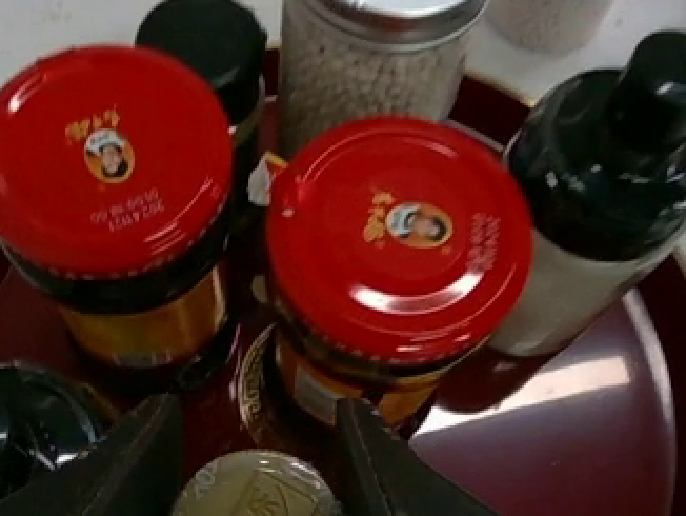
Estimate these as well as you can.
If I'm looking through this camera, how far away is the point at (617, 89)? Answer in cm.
Approximately 23.3 cm.
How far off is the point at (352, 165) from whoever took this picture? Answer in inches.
Approximately 8.2 in.
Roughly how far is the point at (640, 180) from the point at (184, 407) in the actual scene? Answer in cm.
Approximately 18.2 cm.
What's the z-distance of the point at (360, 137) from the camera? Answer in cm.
Approximately 21.4 cm.
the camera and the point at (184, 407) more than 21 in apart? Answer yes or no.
No.
